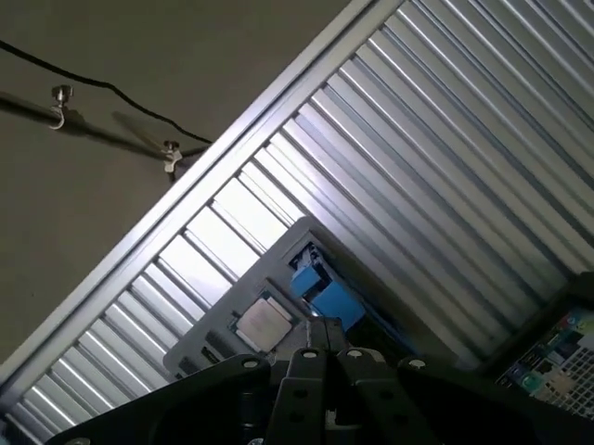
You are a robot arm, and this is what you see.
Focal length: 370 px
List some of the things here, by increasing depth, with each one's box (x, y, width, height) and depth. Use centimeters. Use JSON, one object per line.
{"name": "blue plastic part", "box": [290, 266, 31, 32], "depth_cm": 20.3}
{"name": "blue plastic part", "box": [311, 282, 55, 50], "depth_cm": 20.6}
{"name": "metal clamp", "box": [163, 140, 20, 33], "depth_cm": 84.5}

